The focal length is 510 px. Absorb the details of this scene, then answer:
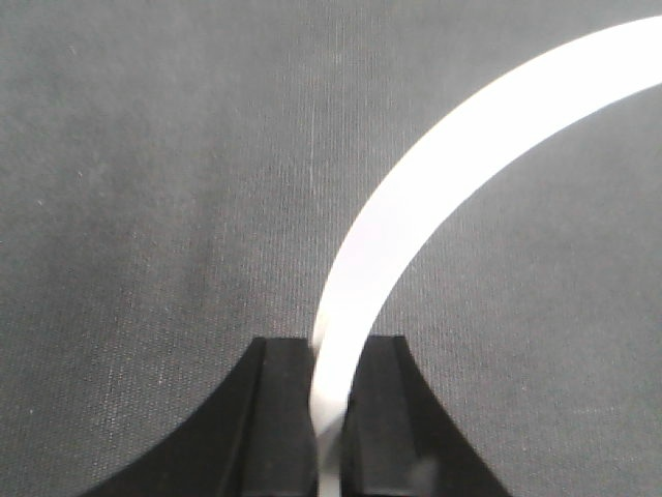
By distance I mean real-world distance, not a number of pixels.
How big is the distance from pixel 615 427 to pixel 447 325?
0.101 metres

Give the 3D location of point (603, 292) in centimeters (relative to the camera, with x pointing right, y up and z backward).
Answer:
(16.5, -3.9, -30.0)

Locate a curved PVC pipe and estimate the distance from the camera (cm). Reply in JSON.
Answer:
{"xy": [434, 175], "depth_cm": 8.1}

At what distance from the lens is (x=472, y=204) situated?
31.4cm

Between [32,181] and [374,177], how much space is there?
0.655ft

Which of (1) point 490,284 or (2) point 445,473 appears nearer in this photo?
(2) point 445,473

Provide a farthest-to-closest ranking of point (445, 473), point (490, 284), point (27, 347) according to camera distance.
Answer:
point (490, 284) → point (27, 347) → point (445, 473)

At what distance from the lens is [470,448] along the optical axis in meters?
0.073

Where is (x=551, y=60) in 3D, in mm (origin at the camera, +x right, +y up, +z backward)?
(36, 26, -79)

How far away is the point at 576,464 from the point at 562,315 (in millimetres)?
78

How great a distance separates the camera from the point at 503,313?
0.959ft

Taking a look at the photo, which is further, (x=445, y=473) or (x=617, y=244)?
(x=617, y=244)

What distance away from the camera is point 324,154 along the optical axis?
0.315m

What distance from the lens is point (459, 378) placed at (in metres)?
0.279

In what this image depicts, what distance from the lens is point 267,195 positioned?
0.303 m

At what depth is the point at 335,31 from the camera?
13.20 inches

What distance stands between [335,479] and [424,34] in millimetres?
316

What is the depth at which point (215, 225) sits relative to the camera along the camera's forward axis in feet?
0.971
